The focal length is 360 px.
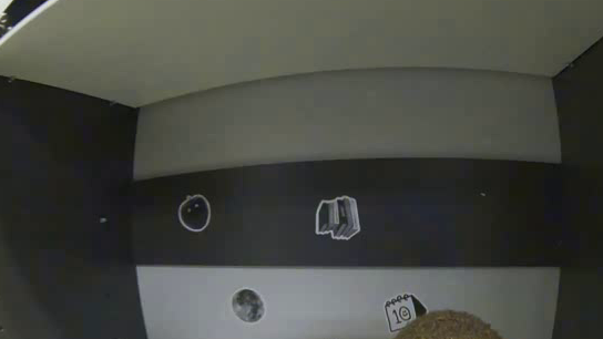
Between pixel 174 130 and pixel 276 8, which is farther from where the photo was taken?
pixel 174 130

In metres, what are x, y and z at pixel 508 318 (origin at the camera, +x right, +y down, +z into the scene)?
(0.204, 0.158, 0.276)

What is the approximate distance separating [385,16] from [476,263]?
26.9 centimetres

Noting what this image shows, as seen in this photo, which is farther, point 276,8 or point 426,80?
point 426,80

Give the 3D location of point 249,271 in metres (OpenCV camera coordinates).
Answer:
(-0.057, 0.120, 0.362)

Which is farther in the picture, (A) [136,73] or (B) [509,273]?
(A) [136,73]

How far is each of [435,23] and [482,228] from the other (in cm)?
22.1

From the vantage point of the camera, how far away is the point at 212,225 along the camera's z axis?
0.385m

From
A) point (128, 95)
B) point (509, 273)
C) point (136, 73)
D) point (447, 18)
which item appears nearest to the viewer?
point (447, 18)

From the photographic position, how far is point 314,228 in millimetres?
351

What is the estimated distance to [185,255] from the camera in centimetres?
38.8

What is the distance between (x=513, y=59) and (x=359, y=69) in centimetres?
16.1

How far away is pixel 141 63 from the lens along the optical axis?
1.061 ft

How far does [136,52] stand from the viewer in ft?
0.979

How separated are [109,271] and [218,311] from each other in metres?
0.146

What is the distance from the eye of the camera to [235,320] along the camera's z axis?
14.09 inches

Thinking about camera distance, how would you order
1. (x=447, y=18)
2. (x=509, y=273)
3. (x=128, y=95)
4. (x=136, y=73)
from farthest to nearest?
(x=128, y=95) → (x=136, y=73) → (x=509, y=273) → (x=447, y=18)

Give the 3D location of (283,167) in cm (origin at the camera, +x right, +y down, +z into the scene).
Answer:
(-1.9, -0.3, 37.4)

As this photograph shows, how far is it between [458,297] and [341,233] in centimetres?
13.7

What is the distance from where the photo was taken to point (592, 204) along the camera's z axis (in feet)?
0.730

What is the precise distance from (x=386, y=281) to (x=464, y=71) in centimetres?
26.7

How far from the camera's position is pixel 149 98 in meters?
0.423

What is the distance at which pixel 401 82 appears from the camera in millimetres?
360
